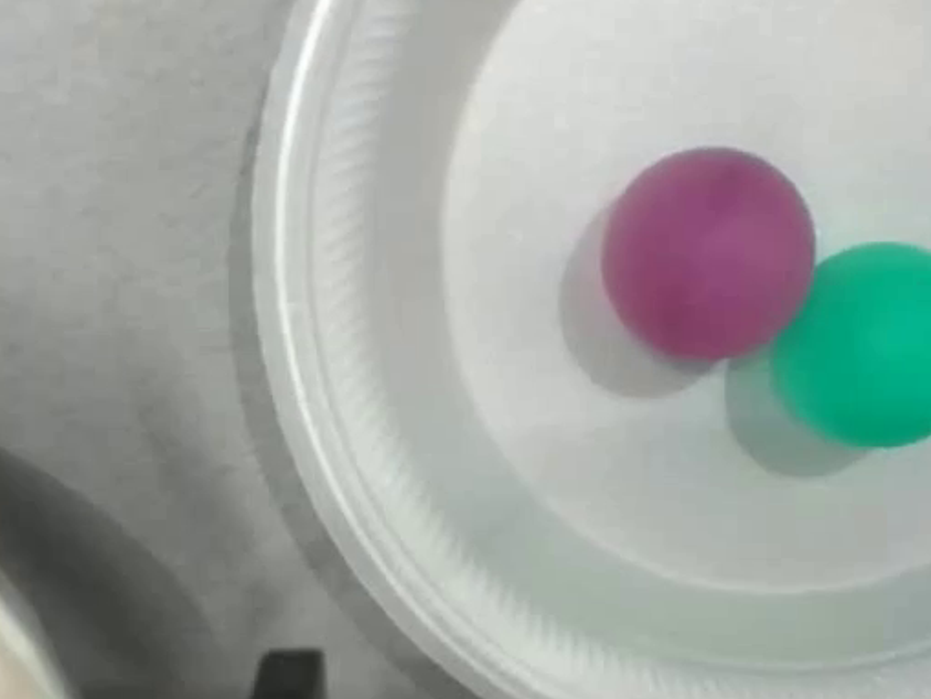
Query: How wide does the purple ball seen at (x=712, y=224) measure?
Result: 3.7 centimetres
Query: I want to know how far the green ball seen at (x=882, y=352) is from the camera.
Result: 25.3 centimetres
Query: How far is it from the green ball seen at (x=882, y=352) over to the purple ball seen at (x=712, y=224)?
Result: 4.5 centimetres
